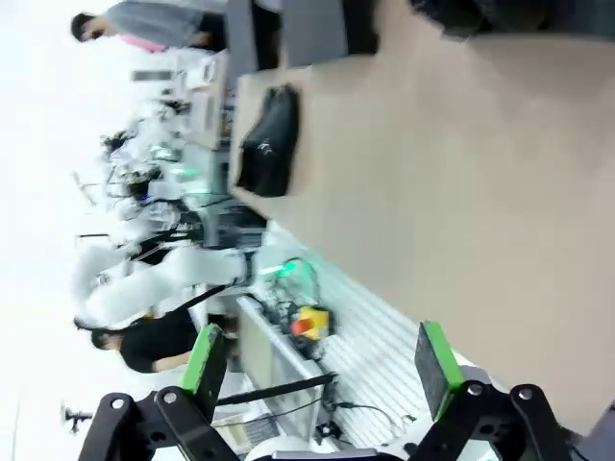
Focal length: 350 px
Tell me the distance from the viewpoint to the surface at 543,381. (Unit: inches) 12.1 in
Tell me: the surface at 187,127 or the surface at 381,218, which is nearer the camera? the surface at 381,218
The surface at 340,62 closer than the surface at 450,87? nope
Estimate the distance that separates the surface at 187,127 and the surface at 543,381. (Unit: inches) 105.1 in
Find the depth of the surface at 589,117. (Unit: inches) 10.1 in
